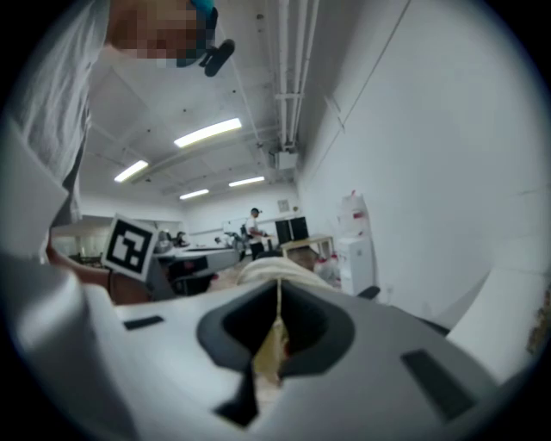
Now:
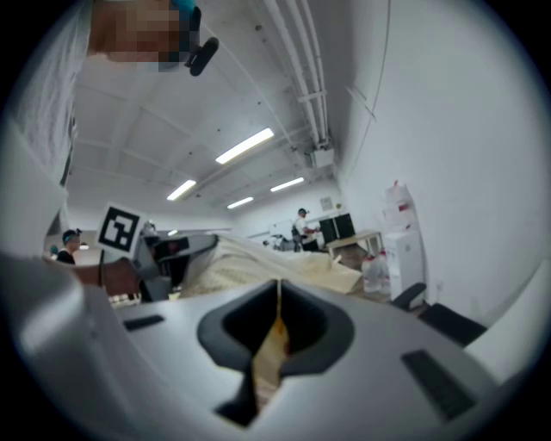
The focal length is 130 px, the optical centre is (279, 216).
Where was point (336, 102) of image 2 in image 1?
[310, 108]
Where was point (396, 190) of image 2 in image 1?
[352, 199]
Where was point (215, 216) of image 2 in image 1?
[165, 206]
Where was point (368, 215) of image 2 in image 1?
[323, 220]
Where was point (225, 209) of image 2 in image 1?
[177, 199]
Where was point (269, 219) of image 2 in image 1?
[223, 215]
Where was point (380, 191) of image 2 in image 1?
[336, 199]
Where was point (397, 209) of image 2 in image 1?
[351, 217]
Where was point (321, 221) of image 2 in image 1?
[277, 222]
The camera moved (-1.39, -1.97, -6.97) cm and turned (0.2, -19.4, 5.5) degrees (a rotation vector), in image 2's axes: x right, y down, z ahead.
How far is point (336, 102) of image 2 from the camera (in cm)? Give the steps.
In image 1: (310, 108)
Lens distortion: too large to triangulate
Depth: about 179.2 cm
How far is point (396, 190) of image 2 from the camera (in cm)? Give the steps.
In image 1: (352, 199)
Lens distortion: too large to triangulate
Depth: about 102.7 cm
